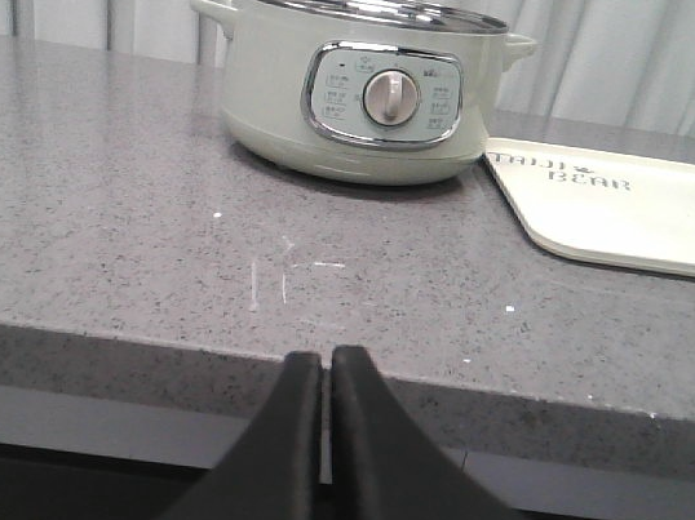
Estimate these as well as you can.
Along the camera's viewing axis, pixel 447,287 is 0.40 metres out.
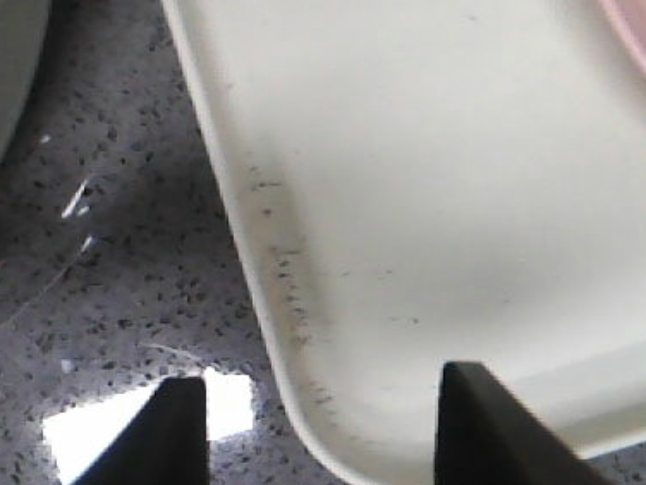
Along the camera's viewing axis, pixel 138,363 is 0.22 metres out.
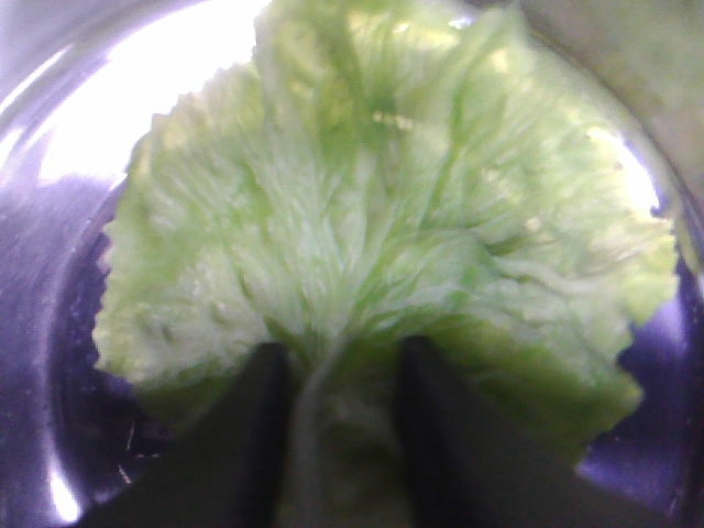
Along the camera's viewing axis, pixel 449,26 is 0.11 metres out.
